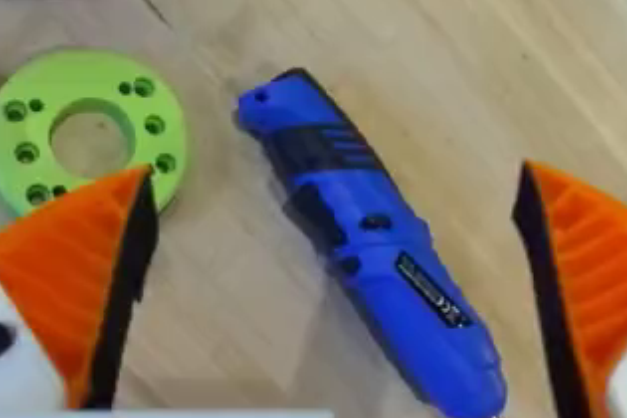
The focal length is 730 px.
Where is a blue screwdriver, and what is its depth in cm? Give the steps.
Position in the image: (369, 255)
Opposite edges: (338, 280), (423, 221)
Apparent size = sqrt((423 - 338)**2 + (280 - 221)**2) = 103 px
Physical size ~ 5.2 cm
Depth = focal length * physical size / apparent size = 730 * 5.2 / 103 = 36.9 cm
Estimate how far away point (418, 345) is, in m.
0.355
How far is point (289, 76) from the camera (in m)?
0.370
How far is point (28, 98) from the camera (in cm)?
32.1
